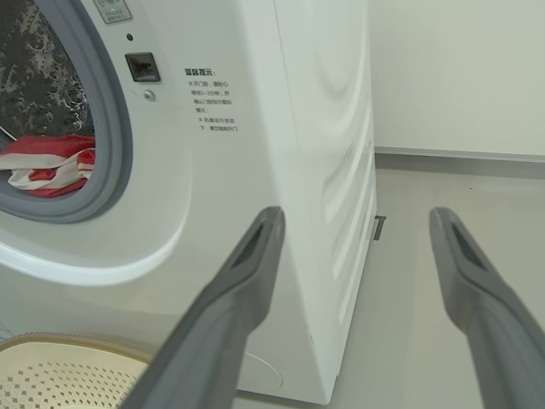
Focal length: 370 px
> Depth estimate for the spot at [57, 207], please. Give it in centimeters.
That's 44.6 centimeters.
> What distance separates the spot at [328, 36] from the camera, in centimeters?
Estimated at 40.9 centimeters.
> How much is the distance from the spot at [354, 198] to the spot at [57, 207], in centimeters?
Best guess: 39.1 centimeters.
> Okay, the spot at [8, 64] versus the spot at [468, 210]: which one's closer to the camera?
I'd say the spot at [8, 64].
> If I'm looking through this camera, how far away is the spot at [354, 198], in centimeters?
Its depth is about 59.2 centimeters.
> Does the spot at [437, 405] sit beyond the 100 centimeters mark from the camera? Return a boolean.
false
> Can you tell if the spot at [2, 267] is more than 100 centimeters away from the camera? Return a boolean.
false
